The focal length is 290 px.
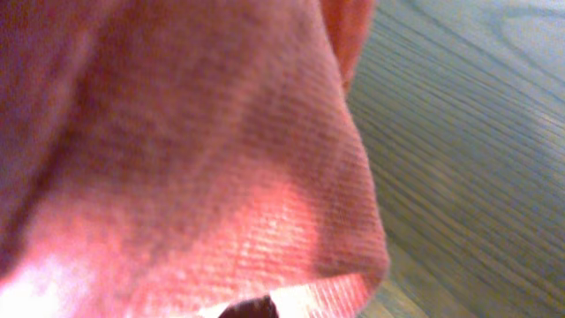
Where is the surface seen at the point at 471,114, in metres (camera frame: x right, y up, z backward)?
(0.131, 0.030, -0.194)

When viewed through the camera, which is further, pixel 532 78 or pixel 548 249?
pixel 532 78

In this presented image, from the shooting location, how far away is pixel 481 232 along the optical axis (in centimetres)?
16.8

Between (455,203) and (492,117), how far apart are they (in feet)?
0.23

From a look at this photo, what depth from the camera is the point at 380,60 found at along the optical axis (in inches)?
8.51

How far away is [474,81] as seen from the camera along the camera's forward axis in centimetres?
20.3

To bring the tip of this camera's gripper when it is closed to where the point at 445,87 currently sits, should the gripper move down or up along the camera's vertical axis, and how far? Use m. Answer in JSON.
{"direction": "up", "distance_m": 0.085}

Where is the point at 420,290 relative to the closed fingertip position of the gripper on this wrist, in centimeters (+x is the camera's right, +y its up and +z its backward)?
(8.0, -4.0, -6.6)

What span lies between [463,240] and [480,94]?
0.341 feet

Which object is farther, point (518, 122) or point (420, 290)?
point (518, 122)

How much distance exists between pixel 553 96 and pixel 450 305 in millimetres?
158

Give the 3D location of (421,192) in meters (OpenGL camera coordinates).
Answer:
(0.089, -0.022, -0.180)

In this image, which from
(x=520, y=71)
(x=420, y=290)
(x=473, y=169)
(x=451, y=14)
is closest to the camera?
(x=420, y=290)

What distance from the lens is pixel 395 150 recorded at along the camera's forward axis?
0.625 feet

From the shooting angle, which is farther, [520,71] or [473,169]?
[520,71]

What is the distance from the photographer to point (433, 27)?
22.2 cm

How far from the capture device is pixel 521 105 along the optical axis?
19.3 cm

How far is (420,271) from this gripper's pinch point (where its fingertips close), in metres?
0.11

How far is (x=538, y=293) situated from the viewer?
155 millimetres

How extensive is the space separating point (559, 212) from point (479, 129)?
0.210ft

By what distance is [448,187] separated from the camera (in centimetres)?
17.9

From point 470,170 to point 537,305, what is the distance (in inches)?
3.10

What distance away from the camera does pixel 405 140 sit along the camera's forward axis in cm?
19.3

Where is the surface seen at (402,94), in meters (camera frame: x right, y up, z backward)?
(0.088, 0.046, -0.205)

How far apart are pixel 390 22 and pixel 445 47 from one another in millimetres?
46

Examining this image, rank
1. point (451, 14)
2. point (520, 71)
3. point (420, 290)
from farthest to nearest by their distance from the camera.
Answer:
1. point (451, 14)
2. point (520, 71)
3. point (420, 290)
